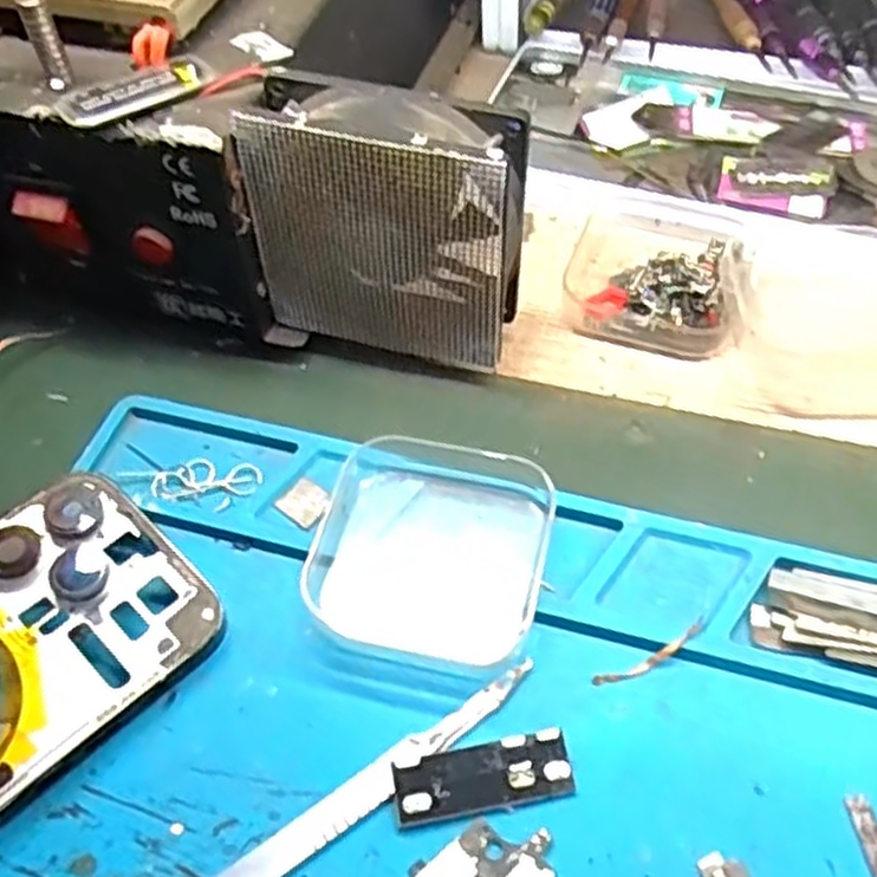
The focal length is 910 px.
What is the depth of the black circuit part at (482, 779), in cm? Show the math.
Edges: (394, 799), (570, 761)
Physical size ≈ 4.4 cm
Size in pixels = √((570 - 394)² + (799 - 761)²) = 180 px
Distance = focal length × physical size / size in pixels = 910 × 4.4 / 180 = 22.2 cm
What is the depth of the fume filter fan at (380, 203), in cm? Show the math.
Edges: (380, 84), (380, 349)
Physical size ≈ 8.3 cm
Size in pixels = 349 - 84 = 265 px
Distance = focal length × physical size / size in pixels = 910 × 8.3 / 265 = 28.5 cm
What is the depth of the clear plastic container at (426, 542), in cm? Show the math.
Edges: (311, 542), (541, 588)
Physical size ≈ 6.6 cm
Size in pixels = √((541 - 311)² + (588 - 542)²) = 235 px
Distance = focal length × physical size / size in pixels = 910 × 6.6 / 235 = 25.6 cm
